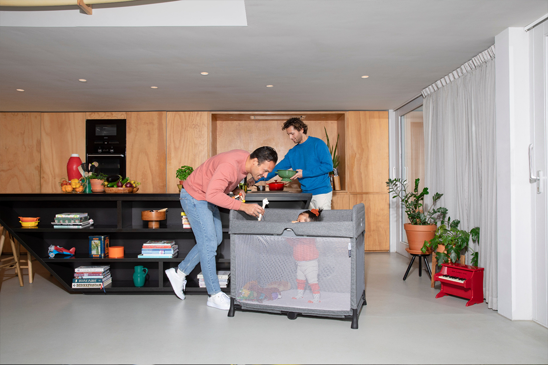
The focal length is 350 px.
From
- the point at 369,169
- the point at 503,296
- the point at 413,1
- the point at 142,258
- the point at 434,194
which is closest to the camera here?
the point at 413,1

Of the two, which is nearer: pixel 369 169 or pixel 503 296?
pixel 503 296

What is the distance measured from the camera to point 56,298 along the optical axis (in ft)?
9.80

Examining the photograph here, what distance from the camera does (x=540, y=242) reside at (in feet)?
7.77

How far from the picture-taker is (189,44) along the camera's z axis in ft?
8.84

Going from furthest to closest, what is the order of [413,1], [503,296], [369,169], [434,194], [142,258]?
[369,169] → [434,194] → [142,258] → [503,296] → [413,1]

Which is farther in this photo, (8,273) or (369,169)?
(369,169)

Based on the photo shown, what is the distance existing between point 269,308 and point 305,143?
67.6 inches

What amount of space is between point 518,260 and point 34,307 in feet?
11.9

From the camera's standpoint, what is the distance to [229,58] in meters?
2.99

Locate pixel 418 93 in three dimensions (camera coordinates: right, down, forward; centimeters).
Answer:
(169, -104, 413)

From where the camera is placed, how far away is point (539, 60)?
7.75ft

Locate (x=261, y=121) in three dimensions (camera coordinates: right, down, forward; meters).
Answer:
(-0.19, -0.95, 5.52)

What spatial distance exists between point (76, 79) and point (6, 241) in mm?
2817

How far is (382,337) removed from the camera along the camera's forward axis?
217 centimetres

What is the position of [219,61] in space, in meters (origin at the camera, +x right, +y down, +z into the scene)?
(-0.47, -1.05, 3.08)

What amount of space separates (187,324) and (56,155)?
12.9 ft

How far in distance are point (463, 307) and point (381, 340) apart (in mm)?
1010

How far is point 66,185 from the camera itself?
3123 millimetres

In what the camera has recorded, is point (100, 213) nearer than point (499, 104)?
No

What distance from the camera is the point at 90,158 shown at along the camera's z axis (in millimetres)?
5094

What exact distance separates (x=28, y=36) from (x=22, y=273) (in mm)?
2664

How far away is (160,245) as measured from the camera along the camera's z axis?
305 centimetres
